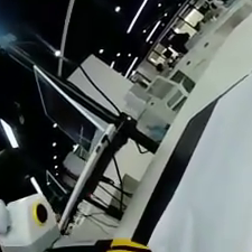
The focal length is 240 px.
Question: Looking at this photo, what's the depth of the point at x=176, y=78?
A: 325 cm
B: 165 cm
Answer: A

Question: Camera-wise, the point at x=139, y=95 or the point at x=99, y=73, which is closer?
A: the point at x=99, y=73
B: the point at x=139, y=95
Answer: B

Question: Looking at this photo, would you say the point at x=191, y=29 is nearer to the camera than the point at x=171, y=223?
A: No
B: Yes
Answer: A

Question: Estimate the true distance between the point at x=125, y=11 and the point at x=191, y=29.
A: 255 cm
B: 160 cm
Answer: B

